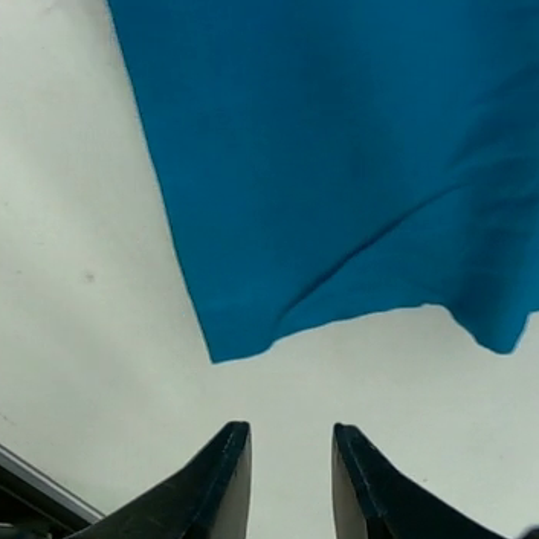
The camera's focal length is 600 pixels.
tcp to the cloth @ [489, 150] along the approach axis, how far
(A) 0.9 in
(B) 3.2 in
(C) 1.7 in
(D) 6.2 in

B

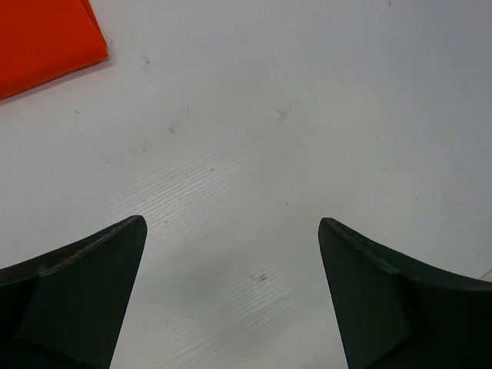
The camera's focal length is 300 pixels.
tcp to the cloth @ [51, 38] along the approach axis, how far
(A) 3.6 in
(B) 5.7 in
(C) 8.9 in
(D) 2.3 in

C

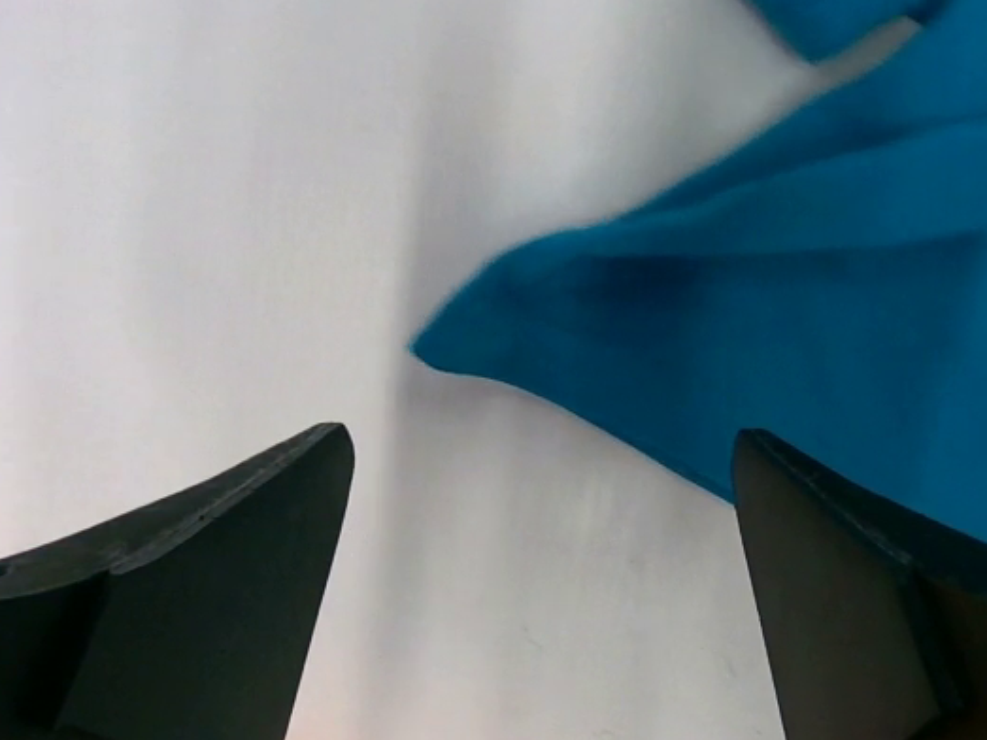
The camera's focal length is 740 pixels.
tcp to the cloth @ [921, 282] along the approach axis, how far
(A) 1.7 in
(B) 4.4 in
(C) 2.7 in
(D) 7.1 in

A

